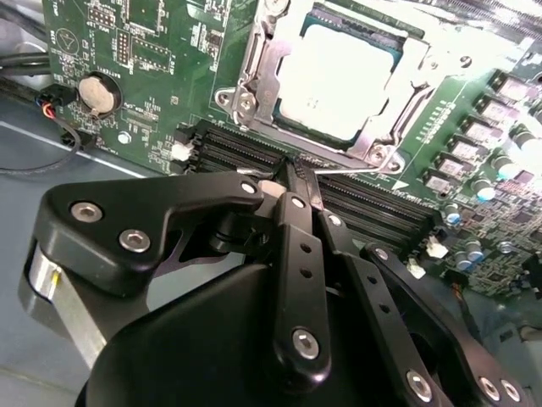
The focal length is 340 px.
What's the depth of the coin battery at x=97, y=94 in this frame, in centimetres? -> From where the picture was taken, the coin battery at x=97, y=94 is about 17.9 cm away.
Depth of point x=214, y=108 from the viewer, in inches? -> Measured from the camera, point x=214, y=108 is 6.9 in away.
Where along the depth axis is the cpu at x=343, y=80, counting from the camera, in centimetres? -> The depth of the cpu at x=343, y=80 is 14.7 cm.
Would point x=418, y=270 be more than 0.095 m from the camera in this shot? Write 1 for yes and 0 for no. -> 1
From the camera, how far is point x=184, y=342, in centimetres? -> The distance from the camera to point x=184, y=342 is 6.1 cm.
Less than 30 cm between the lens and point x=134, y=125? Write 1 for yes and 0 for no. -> 1
